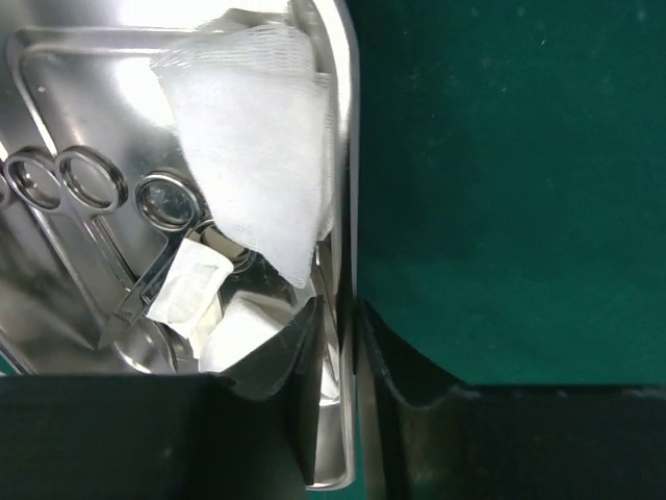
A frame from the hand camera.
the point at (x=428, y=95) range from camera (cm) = 12.1
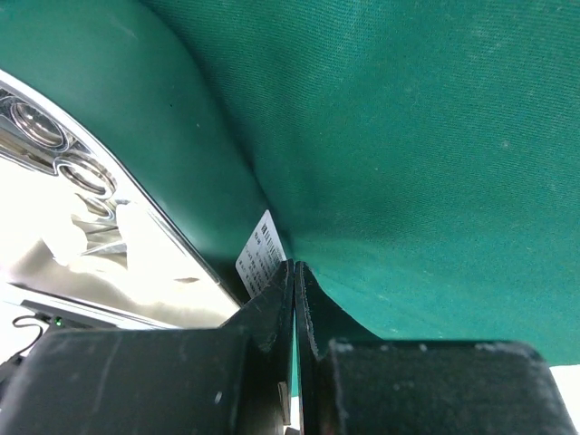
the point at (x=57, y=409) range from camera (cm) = 3.0
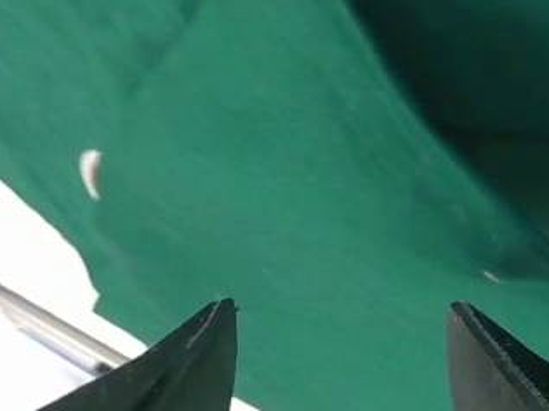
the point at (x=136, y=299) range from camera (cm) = 38.1
